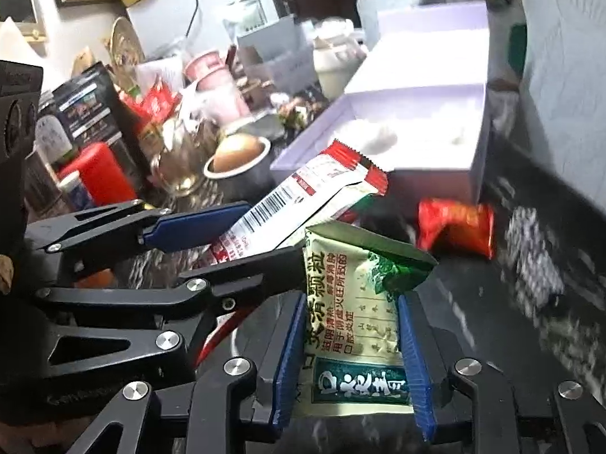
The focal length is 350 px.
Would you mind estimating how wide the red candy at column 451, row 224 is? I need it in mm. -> About 41 millimeters.
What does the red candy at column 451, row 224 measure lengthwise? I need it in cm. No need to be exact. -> About 7 centimeters.
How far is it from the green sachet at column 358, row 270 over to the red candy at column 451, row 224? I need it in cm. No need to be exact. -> approx 18 centimeters
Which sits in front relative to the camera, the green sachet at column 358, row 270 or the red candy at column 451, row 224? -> The green sachet, I think.
